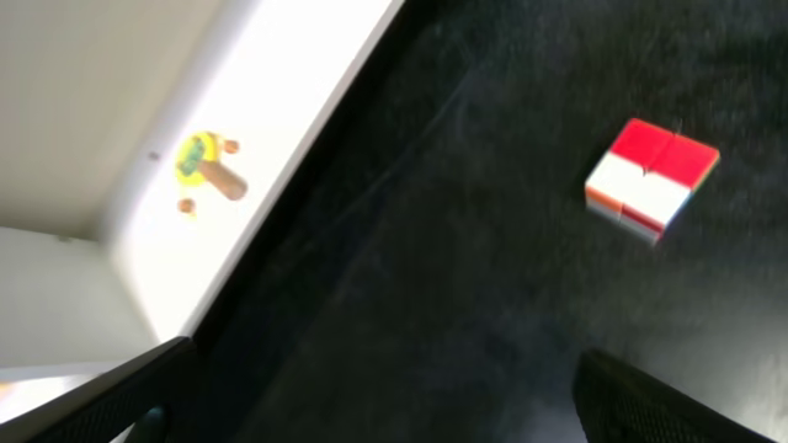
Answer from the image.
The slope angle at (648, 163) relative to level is 2°.
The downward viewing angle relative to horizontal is 59°.
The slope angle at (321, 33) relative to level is 3°.
